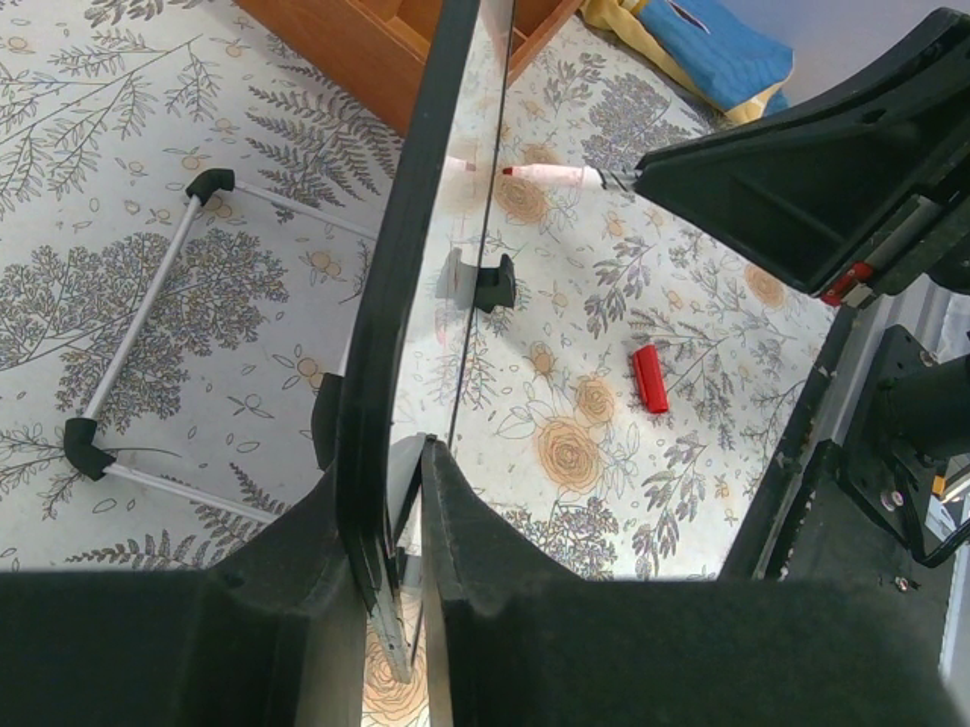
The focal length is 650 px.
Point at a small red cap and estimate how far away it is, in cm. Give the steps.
Location: (650, 382)
Edges: (642, 346), (657, 413)
Apparent span = √((657 − 642)² + (413 − 346)²) = 69 px
Real span ≈ 4.1 cm
Distance = focal length × real span ÷ apparent span = 650 × 4.1 ÷ 69 = 38.6 cm
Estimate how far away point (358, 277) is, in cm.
33.2
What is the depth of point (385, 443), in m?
0.085
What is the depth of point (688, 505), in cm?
36.4
